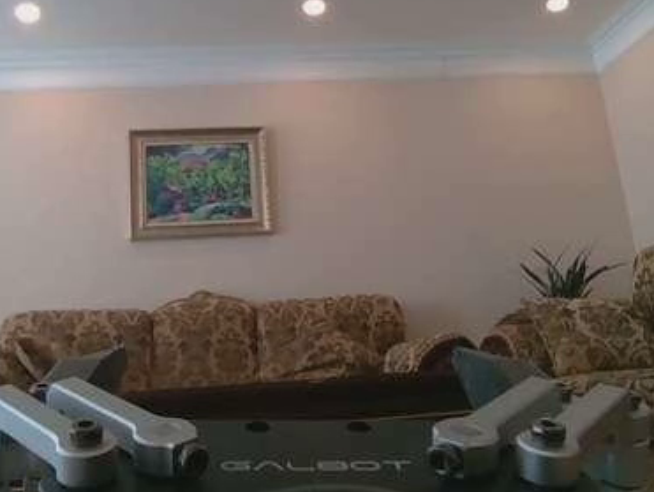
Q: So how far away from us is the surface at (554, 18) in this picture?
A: roughly 13.0 feet
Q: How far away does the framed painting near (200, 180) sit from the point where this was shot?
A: roughly 12.0 feet
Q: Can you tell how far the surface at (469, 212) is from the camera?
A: roughly 12.9 feet
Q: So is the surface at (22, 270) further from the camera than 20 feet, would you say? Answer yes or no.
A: no
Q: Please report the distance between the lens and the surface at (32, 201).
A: roughly 11.5 feet
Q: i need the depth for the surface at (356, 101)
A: roughly 13.0 feet
